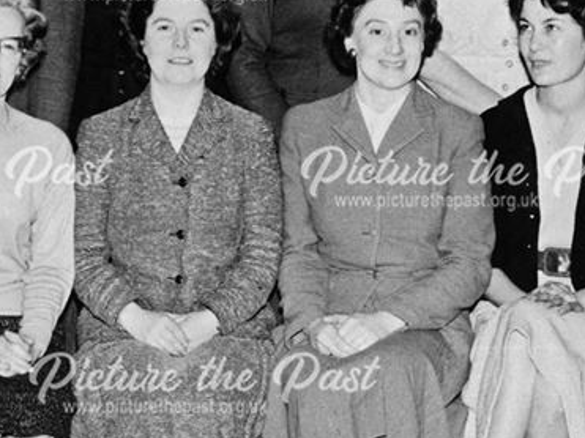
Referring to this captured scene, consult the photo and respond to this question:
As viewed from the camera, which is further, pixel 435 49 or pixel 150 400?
pixel 435 49

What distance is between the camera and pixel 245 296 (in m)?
3.68

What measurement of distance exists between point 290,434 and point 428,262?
538 millimetres

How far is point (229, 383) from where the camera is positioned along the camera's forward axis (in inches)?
139

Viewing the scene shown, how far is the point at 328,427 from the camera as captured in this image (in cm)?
347

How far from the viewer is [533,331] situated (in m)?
3.60

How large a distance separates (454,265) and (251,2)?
0.97 m

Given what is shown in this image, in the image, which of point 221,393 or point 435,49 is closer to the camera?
point 221,393

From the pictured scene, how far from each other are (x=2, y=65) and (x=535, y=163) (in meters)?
1.29

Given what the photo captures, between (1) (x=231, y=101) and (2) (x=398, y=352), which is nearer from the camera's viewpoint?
(2) (x=398, y=352)

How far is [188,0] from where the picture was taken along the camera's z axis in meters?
3.75

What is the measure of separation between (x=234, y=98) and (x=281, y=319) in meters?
0.62

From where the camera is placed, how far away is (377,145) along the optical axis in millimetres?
3759

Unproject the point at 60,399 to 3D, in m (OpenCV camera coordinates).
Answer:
(-0.52, 0.40, 3.51)

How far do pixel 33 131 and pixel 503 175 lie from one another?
113 centimetres

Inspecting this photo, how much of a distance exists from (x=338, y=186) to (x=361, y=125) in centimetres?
16

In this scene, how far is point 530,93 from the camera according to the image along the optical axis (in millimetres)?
3927

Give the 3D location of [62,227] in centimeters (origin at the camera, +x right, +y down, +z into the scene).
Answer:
(-54, 2, 369)

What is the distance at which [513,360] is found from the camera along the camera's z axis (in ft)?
11.8

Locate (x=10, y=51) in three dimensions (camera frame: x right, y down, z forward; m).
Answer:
(-0.67, -0.40, 3.69)

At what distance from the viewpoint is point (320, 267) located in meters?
3.78
